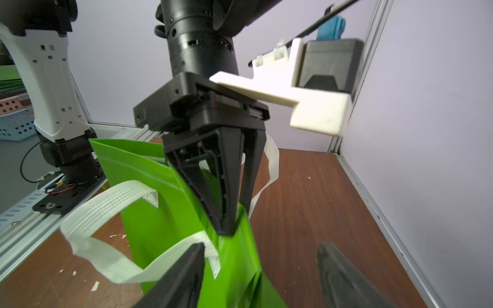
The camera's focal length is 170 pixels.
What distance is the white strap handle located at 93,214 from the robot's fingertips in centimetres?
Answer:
Approximately 14.1 cm.
